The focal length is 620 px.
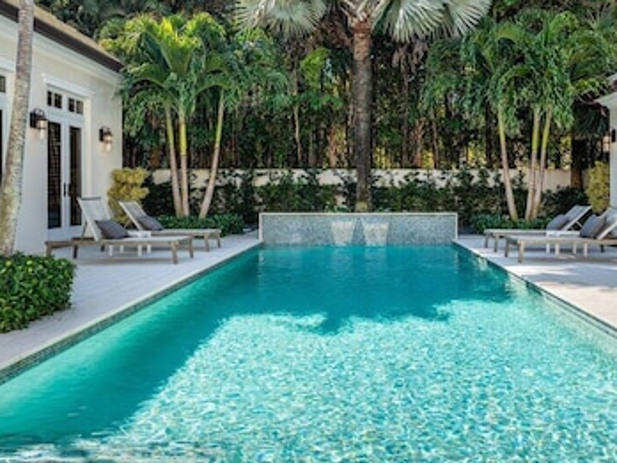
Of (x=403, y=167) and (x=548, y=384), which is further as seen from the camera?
(x=403, y=167)

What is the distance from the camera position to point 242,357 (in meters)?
5.37

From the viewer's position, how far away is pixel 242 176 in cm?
1676

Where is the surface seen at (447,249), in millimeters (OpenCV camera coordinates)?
(3051, 381, 13286)

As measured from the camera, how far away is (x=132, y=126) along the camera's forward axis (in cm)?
1462

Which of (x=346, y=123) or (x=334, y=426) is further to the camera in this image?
(x=346, y=123)

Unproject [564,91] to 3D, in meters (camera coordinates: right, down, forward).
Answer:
(5.61, -3.06, 12.74)

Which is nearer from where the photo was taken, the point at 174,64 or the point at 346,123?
the point at 174,64

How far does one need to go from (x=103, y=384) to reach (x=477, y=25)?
39.1ft

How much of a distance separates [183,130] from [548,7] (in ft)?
32.1

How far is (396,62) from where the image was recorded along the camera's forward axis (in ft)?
51.2

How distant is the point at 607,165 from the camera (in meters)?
14.1

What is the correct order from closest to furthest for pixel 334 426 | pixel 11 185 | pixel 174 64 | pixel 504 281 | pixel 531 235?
pixel 334 426 < pixel 11 185 < pixel 504 281 < pixel 531 235 < pixel 174 64

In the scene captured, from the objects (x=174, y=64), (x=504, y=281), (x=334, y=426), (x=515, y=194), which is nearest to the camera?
(x=334, y=426)

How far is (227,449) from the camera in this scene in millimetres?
3596

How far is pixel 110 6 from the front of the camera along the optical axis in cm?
2039

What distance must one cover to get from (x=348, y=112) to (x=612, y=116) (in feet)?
22.5

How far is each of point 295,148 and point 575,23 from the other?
7.95m

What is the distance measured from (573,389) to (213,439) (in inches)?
97.8

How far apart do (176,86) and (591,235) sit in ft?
29.3

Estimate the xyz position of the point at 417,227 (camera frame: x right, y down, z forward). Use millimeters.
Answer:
(2557, -91, 14223)

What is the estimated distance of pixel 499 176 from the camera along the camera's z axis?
16.1m

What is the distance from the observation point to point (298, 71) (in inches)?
623
